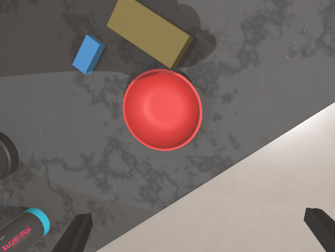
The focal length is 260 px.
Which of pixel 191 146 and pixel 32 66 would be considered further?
pixel 32 66

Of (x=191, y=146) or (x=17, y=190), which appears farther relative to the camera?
(x=17, y=190)

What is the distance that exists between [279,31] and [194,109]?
140 millimetres

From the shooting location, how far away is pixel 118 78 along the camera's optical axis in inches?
15.23

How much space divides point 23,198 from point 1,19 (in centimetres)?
32.3

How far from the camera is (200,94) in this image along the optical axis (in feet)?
1.177

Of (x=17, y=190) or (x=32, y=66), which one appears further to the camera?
(x=17, y=190)

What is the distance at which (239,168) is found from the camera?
106.1cm

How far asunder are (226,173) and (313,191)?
13.13 inches

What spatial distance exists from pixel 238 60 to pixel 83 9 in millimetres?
231

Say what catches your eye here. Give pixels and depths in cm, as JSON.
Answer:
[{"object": "bowl", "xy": [162, 109], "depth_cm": 37.5}, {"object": "block", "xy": [150, 31], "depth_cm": 32.7}]

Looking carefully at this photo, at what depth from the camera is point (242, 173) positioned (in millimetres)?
1062

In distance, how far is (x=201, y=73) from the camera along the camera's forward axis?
351 millimetres

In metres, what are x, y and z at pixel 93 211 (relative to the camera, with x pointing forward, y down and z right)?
(0.465, 0.151, -0.132)

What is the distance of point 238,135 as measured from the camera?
0.358 metres

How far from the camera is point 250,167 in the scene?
1.047 m

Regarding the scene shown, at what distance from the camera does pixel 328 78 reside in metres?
0.311

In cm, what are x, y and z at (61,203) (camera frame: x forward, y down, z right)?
(48.1, 14.2, -19.5)
